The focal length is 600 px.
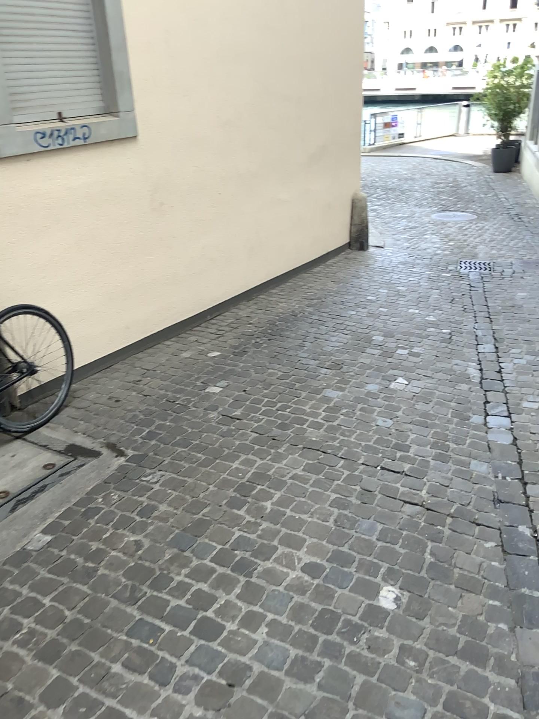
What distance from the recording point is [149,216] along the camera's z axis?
416 centimetres

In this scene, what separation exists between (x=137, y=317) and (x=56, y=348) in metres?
0.80

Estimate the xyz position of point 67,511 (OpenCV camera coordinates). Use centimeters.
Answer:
(-86, 68, 256)

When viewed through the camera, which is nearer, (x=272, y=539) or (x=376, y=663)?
(x=376, y=663)

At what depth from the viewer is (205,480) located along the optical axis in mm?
2770

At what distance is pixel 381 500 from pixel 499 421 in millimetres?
1118

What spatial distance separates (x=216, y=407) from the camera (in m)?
3.47

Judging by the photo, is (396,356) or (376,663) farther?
(396,356)

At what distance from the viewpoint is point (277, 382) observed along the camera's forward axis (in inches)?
149

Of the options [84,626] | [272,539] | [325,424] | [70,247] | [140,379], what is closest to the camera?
[84,626]

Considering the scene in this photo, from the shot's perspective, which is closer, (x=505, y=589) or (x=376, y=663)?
(x=376, y=663)

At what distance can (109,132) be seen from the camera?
368 centimetres

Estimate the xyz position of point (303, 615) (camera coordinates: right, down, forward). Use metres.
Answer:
(0.12, 0.88, 2.00)

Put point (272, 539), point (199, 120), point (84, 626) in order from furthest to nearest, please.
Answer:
point (199, 120) → point (272, 539) → point (84, 626)

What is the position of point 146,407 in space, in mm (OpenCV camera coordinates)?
(-712, 324, 3479)

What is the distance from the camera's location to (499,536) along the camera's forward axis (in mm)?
2385

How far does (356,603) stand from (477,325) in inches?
129

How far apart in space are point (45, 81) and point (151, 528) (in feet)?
8.13

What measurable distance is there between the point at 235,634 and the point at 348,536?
644 mm

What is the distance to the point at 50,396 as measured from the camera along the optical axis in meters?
3.48

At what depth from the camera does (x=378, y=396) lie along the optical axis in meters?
3.61

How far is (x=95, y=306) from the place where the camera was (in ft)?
12.7

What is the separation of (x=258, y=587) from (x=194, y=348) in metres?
2.44
